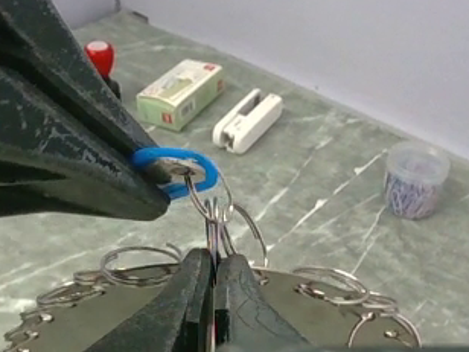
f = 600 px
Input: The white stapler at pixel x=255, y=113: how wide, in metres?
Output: Around 0.047 m across.
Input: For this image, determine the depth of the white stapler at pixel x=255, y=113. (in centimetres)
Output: 68.1 cm.
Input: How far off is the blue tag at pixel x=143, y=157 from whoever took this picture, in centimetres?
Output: Roughly 14.0 cm from the viewpoint.
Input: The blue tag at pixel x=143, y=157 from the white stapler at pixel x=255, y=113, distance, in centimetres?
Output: Best guess: 54.9 cm.
